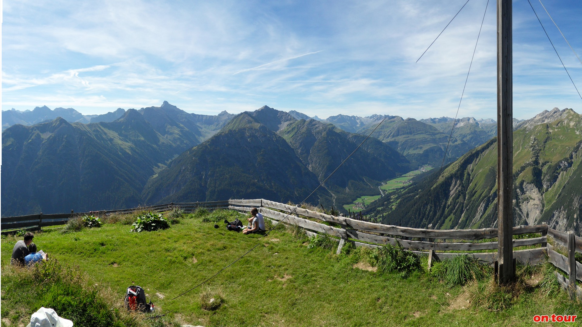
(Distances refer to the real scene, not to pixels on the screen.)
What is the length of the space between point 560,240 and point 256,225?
12.7 metres

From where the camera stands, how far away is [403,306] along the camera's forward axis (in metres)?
8.86

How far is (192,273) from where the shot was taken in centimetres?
1191

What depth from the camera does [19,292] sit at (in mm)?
7770

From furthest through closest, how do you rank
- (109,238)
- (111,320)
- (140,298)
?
1. (109,238)
2. (140,298)
3. (111,320)

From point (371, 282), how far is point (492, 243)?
171 inches

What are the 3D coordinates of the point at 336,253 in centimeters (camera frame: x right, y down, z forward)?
(194, 385, 1251)

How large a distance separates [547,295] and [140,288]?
11.9 meters

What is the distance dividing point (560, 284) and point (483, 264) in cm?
187

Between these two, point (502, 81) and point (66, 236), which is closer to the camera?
point (502, 81)

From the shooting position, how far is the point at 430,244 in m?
10.6

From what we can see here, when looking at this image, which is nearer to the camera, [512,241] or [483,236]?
[512,241]

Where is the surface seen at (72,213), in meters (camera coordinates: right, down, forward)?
(-15.19, 3.47, 20.36)

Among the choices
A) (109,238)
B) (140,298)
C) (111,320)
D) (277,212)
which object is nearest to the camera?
(111,320)

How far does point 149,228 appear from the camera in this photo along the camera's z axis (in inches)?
658

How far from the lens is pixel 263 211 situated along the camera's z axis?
61.6ft

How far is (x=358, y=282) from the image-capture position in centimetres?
1043

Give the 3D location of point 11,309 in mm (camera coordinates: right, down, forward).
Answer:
(-6872, 3602, 7207)

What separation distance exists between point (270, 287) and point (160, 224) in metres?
9.48

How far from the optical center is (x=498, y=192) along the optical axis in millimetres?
8477

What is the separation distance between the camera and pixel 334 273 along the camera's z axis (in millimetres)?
11266

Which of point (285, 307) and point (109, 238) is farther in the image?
point (109, 238)

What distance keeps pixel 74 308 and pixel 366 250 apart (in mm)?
9553
